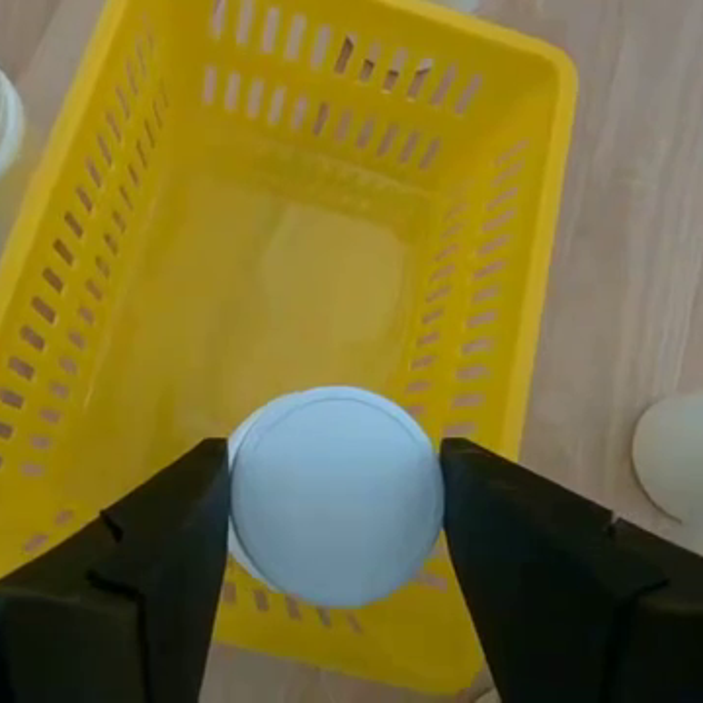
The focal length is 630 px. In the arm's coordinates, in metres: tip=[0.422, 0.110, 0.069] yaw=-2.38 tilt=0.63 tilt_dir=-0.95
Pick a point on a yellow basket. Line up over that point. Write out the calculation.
Yellow basket: at (92, 332)
Where the gripper would land: (331, 461)
Offset right in the picture ≈ -0.053 m
Offset up in the picture ≈ 0.040 m
Picture right, in the arm's axes = (cos(yaw), sin(yaw)) = (cos(-2.38), sin(-2.38)) = (-0.724, -0.690)
Picture up, in the arm's axes = (-sin(yaw), cos(yaw)) = (0.690, -0.724)
Move = offset right * picture right + offset up * picture up = -0.053 * (-0.724, -0.690) + 0.040 * (0.690, -0.724) = (0.066, 0.008) m
Goal = tip + move = (0.422, 0.110) + (0.066, 0.008) = (0.488, 0.118) m
Distance to move = sqrt(0.066^2 + 0.008^2) = 0.066 m
Lined up to begin with (within 0.02 m)? 0.066 >= 0.02, so no
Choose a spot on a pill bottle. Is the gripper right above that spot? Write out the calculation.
Pill bottle: at (334, 493)
Where the gripper would land: (331, 461)
Offset right in the picture ≈ 0.000 m
Offset up in the picture ≈ -0.006 m
Picture right, in the arm's axes = (cos(yaw), sin(yaw)) = (cos(-2.38), sin(-2.38)) = (-0.724, -0.690)
Picture up, in the arm's axes = (-sin(yaw), cos(yaw)) = (0.690, -0.724)
Move = offset right * picture right + offset up * picture up = 0.000 * (-0.724, -0.690) + (-0.006) * (0.690, -0.724) = (-0.004, 0.004) m
Goal = tip + move = (0.422, 0.110) + (-0.004, 0.004) = (0.418, 0.114) m
Distance to move = sqrt((-0.004)^2 + 0.004^2) = 0.006 m
Lined up (within 0.02 m)? 0.006 < 0.02, so yes
